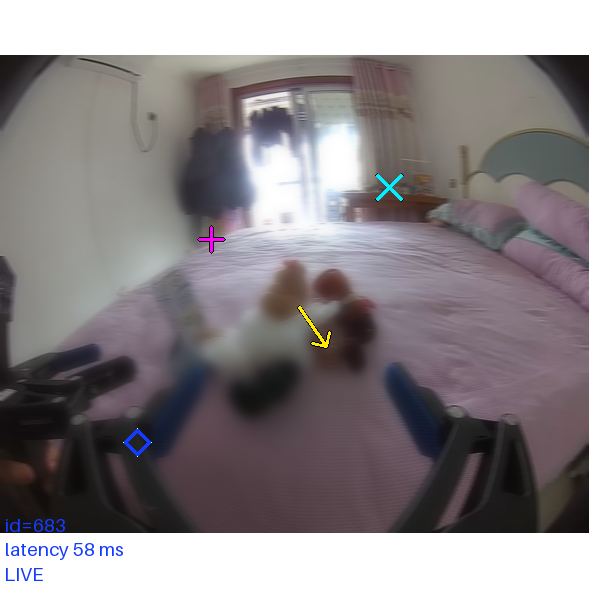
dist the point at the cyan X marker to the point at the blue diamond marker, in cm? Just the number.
269.6

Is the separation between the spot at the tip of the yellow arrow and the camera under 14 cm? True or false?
false

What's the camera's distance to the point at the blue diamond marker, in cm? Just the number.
4.8

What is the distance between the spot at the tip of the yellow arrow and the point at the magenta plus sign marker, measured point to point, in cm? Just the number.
228.7

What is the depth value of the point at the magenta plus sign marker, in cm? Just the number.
224.1

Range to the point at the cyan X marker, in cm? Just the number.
211.8

